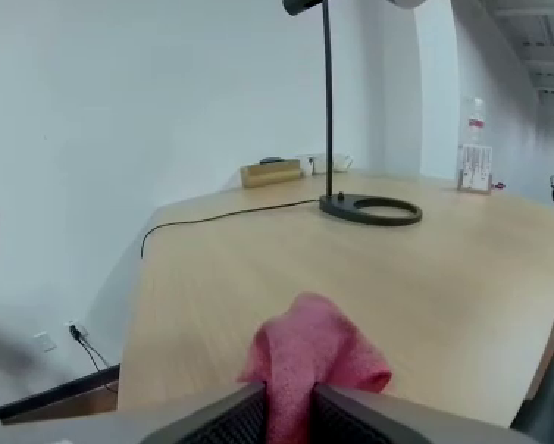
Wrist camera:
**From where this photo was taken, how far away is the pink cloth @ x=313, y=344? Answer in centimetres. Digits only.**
10.3

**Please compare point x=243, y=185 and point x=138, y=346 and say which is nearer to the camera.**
point x=138, y=346

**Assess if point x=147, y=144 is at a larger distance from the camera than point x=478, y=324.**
Yes.

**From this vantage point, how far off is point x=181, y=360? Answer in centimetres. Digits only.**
14.0

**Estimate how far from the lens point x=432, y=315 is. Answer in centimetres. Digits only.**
14.6

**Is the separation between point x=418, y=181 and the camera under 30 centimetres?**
No.

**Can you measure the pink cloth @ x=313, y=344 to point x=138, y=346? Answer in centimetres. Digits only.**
15.7

